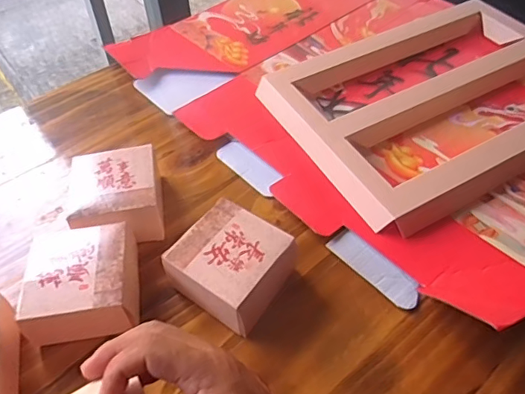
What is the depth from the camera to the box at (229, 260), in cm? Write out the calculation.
Edges: (188, 229), (277, 294)
Actual span across the line of sight ≈ 10.1 cm
Span in the image = √((277 - 188)² + (294 - 229)²) = 110 px
Focal length ≈ 480 px
Distance from the camera = focal length × actual span / span in the image = 480 × 10.1 / 110 = 44.1 cm
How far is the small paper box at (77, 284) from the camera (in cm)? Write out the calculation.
Edges: (80, 228), (79, 341)
Actual span across the line of sight ≈ 10.1 cm
Span in the image = √((80 - 79)² + (341 - 228)²) = 113 px
Distance from the camera = focal length × actual span / span in the image = 480 × 10.1 / 113 = 42.9 cm
